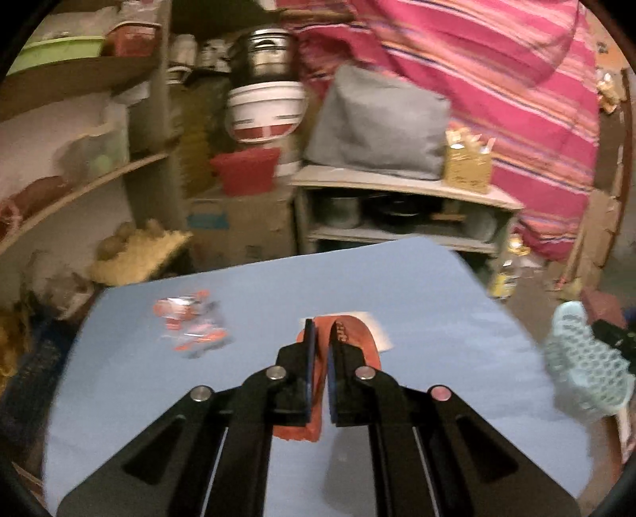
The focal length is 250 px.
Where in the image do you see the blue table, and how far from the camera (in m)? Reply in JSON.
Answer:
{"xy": [417, 286], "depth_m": 0.370}

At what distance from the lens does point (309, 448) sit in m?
0.18

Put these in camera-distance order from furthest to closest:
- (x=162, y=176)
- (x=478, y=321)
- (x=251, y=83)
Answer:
(x=251, y=83) → (x=162, y=176) → (x=478, y=321)

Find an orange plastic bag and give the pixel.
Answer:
(350, 338)

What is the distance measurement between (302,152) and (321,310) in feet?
2.49

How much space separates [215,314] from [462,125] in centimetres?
108.8

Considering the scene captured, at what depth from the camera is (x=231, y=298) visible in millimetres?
355

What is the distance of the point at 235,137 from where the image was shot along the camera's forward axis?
2.627 ft

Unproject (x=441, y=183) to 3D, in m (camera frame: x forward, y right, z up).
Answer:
(0.694, 0.399, 0.253)

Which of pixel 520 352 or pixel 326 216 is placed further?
pixel 326 216

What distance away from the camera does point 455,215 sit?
29.75 inches

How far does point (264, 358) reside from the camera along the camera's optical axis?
27.0 cm

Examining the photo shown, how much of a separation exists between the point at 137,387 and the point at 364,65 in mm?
1155

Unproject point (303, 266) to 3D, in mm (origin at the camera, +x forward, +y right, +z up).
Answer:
(423, -26, -8)

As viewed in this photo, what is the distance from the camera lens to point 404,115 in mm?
621

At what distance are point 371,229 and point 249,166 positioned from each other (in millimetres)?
466

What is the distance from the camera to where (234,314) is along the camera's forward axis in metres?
0.33

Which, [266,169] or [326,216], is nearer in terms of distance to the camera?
[266,169]

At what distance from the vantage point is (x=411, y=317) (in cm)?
31.6
